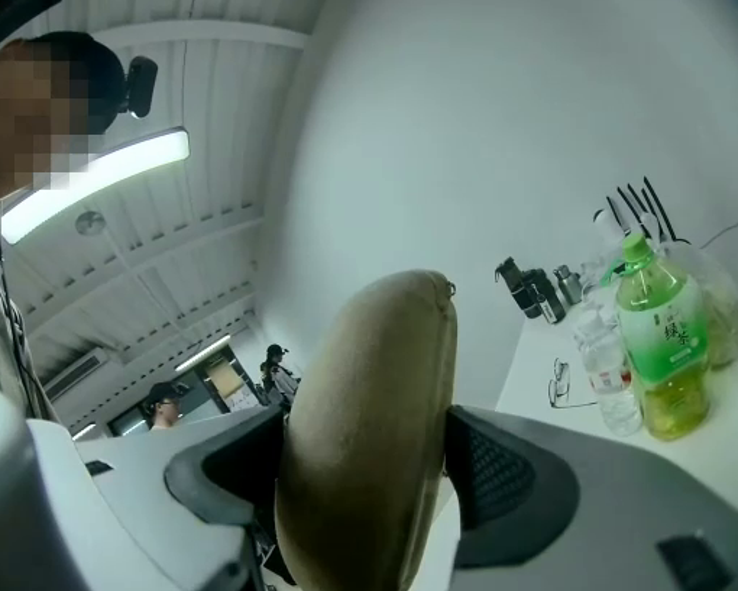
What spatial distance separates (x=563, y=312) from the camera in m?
0.604

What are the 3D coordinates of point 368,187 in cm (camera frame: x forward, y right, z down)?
(121.3, -0.1, -63.3)

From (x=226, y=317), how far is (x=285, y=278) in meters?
2.434

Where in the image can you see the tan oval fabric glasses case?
[369,403]

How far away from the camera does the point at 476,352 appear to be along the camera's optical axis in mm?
1234

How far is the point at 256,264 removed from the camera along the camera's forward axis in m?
3.053

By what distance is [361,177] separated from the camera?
1210 millimetres

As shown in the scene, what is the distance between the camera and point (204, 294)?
285.8 cm

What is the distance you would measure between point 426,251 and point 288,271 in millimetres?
1729

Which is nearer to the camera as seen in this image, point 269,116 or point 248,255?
point 269,116

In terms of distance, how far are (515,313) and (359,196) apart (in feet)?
3.587

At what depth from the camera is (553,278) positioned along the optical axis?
65.4cm

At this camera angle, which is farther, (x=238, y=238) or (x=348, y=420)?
(x=238, y=238)

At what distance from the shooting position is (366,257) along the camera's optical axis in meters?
1.485

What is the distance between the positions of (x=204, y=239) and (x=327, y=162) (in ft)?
4.844

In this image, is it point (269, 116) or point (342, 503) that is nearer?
point (342, 503)

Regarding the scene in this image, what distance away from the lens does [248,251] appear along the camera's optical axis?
9.217ft

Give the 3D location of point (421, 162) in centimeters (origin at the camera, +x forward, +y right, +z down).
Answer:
(94.9, 25.5, -63.3)
